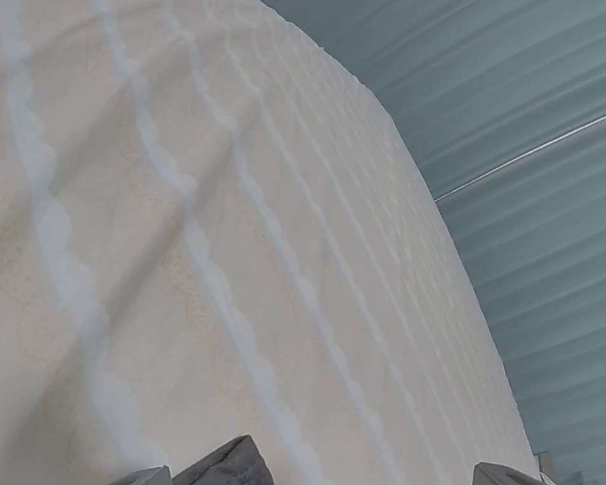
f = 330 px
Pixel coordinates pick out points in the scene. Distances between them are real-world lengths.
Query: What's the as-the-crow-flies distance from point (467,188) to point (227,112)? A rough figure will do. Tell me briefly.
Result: The distance from point (467,188) to point (227,112) is 1.3m.
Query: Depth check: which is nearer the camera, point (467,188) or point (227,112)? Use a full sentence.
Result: Of point (467,188) and point (227,112), the camera is closer to point (227,112).
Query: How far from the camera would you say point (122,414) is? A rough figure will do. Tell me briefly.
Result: Point (122,414) sits 0.1m from the camera.
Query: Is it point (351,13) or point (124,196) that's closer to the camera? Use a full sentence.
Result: In this photo, of point (351,13) and point (124,196), the one closer to the camera is point (124,196).
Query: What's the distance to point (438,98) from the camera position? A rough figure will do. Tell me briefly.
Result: Point (438,98) has a depth from the camera of 1.3m.
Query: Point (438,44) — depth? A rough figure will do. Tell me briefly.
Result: Point (438,44) has a depth from the camera of 1.3m.
